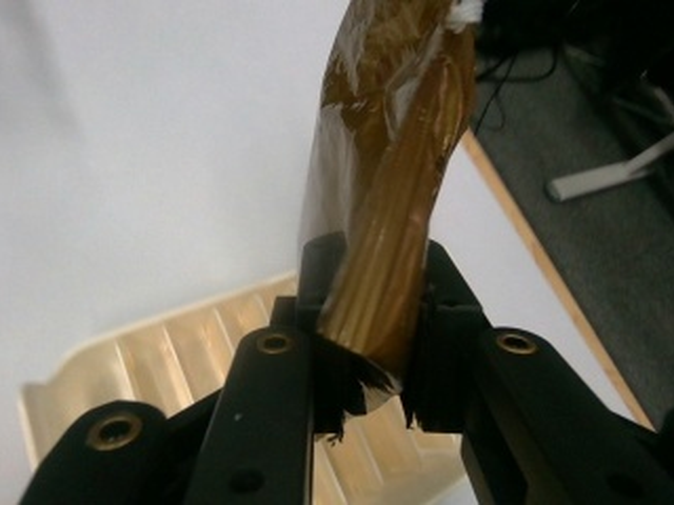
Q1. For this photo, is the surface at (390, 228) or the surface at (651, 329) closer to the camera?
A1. the surface at (390, 228)

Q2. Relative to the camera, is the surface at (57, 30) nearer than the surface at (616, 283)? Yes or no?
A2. yes

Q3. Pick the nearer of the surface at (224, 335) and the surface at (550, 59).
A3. the surface at (224, 335)

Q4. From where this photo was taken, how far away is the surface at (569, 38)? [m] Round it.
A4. around 1.7m

